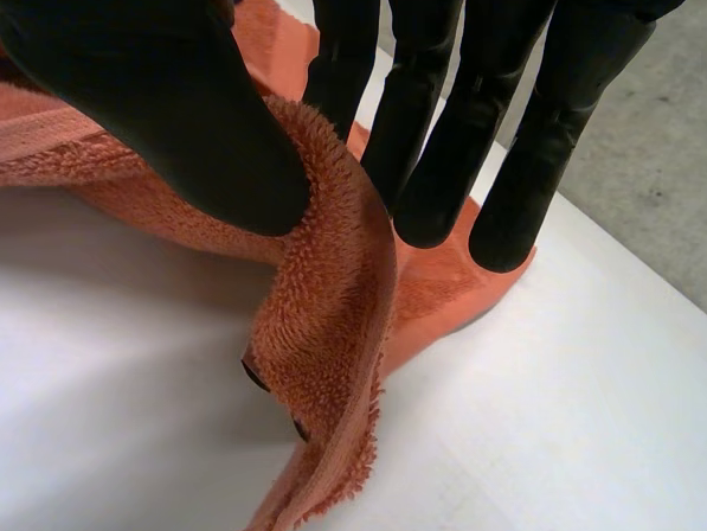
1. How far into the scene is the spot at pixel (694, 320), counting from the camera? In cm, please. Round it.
It's 54 cm away.
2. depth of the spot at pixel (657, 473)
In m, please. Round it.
The camera is 0.28 m from the spot at pixel (657, 473).
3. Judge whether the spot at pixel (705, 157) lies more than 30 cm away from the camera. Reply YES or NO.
YES.
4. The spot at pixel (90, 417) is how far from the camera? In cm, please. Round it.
Close to 15 cm.
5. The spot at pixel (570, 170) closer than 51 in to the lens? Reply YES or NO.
YES.
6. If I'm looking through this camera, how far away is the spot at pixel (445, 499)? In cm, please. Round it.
Roughly 19 cm from the viewpoint.
